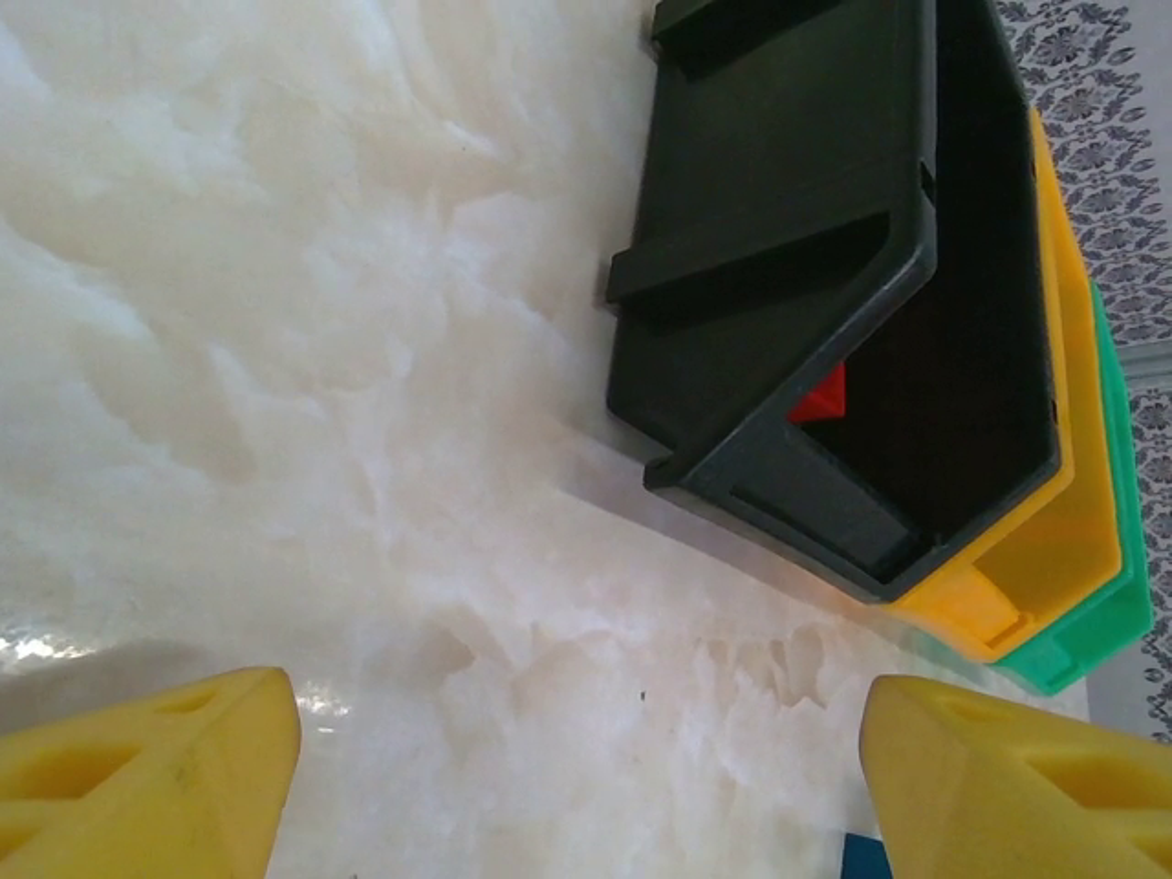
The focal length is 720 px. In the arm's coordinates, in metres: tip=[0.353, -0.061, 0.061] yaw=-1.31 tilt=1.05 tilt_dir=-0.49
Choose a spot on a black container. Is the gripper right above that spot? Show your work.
Black container: at (839, 202)
Where the gripper would land: (369, 685)
Offset right in the picture ~ 0.054 m
Offset up in the picture ~ 0.091 m
Picture right, in the arm's axes = (cos(yaw), sin(yaw)) = (cos(-1.31), sin(-1.31)) = (0.258, -0.966)
Picture up, in the arm's axes = (-sin(yaw), cos(yaw)) = (0.966, 0.258)
Move = offset right * picture right + offset up * picture up = 0.054 * (0.258, -0.966) + 0.091 * (0.966, 0.258) = (0.102, -0.029) m
Goal = tip + move = (0.353, -0.061) + (0.102, -0.029) = (0.455, -0.090) m
Distance to move = sqrt(0.102**2 + (-0.029)**2) = 0.106 m
Lined up (within 0.02 m)? 0.106 >= 0.02, so no
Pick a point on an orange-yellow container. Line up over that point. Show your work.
Orange-yellow container: at (1028, 572)
Where the gripper would land: (369, 685)
Offset right in the picture ~ 0.279 m
Offset up in the picture ~ 0.031 m
Picture right, in the arm's axes = (cos(yaw), sin(yaw)) = (cos(-1.31), sin(-1.31)) = (0.258, -0.966)
Picture up, in the arm's axes = (-sin(yaw), cos(yaw)) = (0.966, 0.258)
Move = offset right * picture right + offset up * picture up = 0.279 * (0.258, -0.966) + 0.031 * (0.966, 0.258) = (0.102, -0.262) m
Goal = tip + move = (0.353, -0.061) + (0.102, -0.262) = (0.455, -0.323) m
Distance to move = sqrt(0.102**2 + (-0.262)**2) = 0.281 m
Lined up already (within 0.02 m)? 0.281 >= 0.02, so no
